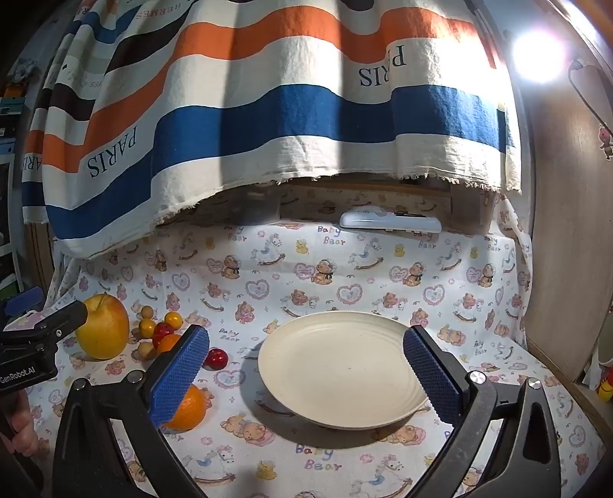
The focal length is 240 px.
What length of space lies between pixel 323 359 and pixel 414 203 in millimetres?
322

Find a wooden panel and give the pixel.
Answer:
[567, 268]

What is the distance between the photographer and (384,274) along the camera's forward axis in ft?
1.04

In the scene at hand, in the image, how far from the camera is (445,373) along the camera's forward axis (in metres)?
0.07

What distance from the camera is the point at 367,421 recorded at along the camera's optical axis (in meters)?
0.17

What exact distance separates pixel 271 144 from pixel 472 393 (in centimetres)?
26.5

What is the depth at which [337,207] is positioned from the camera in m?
0.40

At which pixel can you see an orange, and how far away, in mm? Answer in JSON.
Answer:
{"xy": [188, 408], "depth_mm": 145}

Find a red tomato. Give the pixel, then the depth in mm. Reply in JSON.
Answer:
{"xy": [217, 358], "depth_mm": 237}

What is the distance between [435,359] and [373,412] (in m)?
0.15

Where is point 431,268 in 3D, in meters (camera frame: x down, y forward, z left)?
(0.015, 0.310, -0.182)

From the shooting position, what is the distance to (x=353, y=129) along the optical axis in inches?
11.82

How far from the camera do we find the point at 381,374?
0.23 meters

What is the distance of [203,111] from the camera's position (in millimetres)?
212

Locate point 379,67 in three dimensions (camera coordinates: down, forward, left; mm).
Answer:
(-296, 263, -112)

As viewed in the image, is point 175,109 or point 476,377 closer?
point 476,377

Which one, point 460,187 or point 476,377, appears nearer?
point 476,377

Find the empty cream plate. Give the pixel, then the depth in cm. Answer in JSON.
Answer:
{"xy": [341, 368], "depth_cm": 24.2}

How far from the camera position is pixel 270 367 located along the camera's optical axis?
229 mm

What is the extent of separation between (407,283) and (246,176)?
10.42 inches

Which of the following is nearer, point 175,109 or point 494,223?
point 175,109
